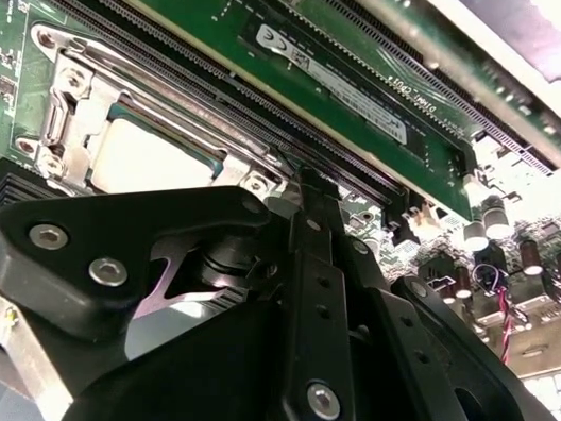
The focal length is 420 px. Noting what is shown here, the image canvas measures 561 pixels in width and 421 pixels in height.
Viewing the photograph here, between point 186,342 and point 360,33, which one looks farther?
point 360,33

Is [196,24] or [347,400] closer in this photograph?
[347,400]

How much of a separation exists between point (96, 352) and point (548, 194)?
14.6cm

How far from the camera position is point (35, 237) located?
72mm

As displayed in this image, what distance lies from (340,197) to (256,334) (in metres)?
0.08

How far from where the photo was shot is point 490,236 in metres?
0.15

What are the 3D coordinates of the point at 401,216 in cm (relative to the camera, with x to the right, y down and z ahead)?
(4.2, 0.2, 14.6)

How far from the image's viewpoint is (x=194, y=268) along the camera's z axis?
0.11 metres

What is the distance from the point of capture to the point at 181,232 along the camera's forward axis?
3.71 inches

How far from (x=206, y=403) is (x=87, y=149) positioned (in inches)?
4.92

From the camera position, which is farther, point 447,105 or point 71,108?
point 71,108

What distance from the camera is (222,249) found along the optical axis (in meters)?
0.11

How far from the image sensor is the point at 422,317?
10.7 centimetres

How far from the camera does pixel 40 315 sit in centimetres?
7.0

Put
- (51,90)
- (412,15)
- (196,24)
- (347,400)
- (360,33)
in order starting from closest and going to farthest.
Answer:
(412,15) < (347,400) < (196,24) < (360,33) < (51,90)

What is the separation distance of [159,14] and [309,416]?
79mm

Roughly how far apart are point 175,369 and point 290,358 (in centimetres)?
1.8

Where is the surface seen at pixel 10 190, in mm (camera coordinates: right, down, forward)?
(-119, -9, 183)

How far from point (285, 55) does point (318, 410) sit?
0.08m

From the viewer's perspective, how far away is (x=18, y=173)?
7.09 inches

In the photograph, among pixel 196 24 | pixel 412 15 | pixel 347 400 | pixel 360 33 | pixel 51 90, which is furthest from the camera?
pixel 51 90

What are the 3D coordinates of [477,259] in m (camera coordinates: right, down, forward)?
(0.080, 0.020, 0.170)

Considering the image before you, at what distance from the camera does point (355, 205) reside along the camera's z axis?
0.17 m
